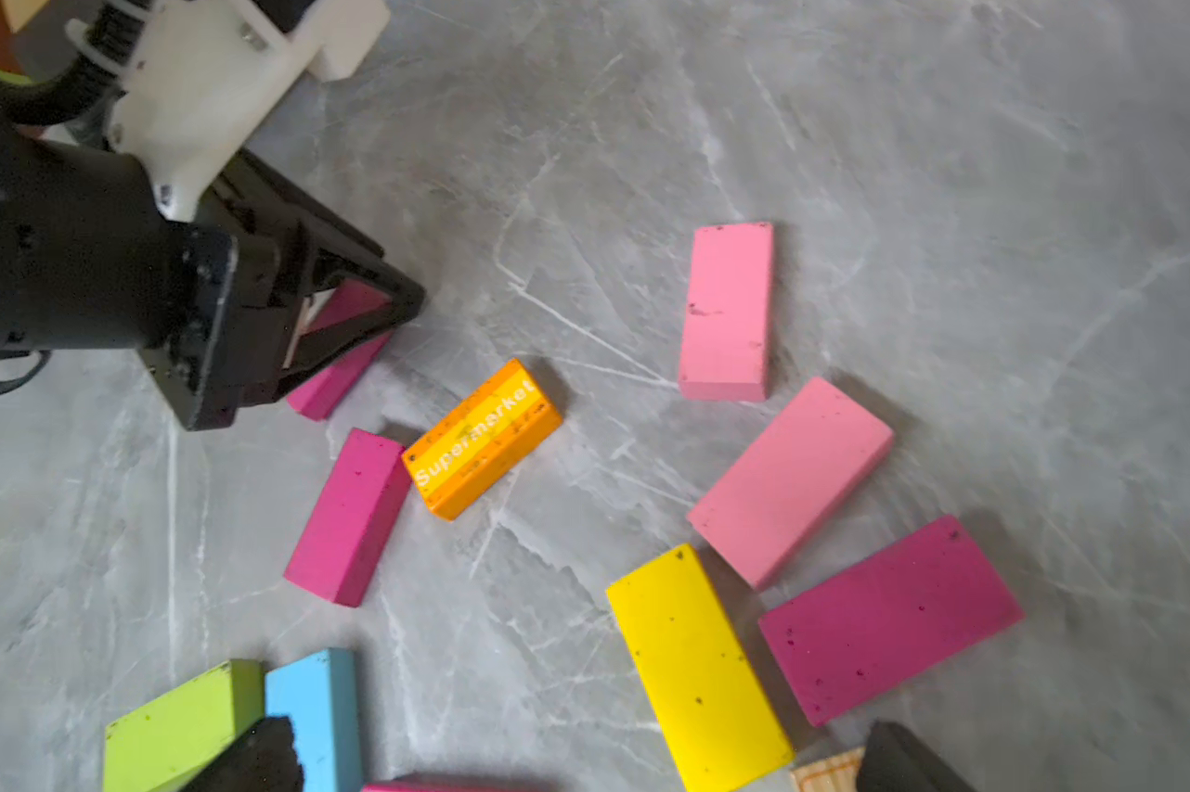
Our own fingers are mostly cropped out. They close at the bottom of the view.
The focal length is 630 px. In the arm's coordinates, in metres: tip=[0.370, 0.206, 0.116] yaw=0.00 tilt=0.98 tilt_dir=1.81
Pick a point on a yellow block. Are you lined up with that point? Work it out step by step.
Yellow block: pixel (697, 673)
Spot straight below the gripper: (691, 753)
Offset right in the picture ≈ 0.003 m
Offset up in the picture ≈ 0.018 m
Picture right, in the arm's axes = (cos(yaw), sin(yaw)) = (cos(0.00), sin(0.00)) = (1.000, 0.000)
Picture up, in the arm's axes = (-sin(yaw), cos(yaw)) = (0.000, 1.000)
Move = offset right × picture right + offset up × picture up = 0.003 × (1.000, 0.000) + 0.018 × (0.000, 1.000) = (0.003, 0.018) m
New position = tip + move = (0.370, 0.206) + (0.003, 0.018) = (0.373, 0.224) m
Length of the move = √(0.003² + 0.018²) = 0.018 m
Lined up (within 0.02 m)? 0.018 < 0.02, so yes
